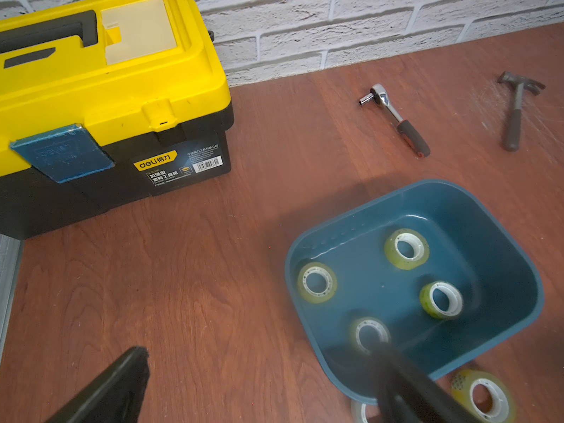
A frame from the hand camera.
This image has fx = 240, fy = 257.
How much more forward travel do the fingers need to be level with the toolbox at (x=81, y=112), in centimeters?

About 18.1 centimeters.

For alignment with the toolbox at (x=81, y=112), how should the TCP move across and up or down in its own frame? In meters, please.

Left: 0.171 meters and up: 0.070 meters.

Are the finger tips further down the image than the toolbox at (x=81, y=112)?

Yes.

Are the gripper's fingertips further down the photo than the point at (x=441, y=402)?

No.

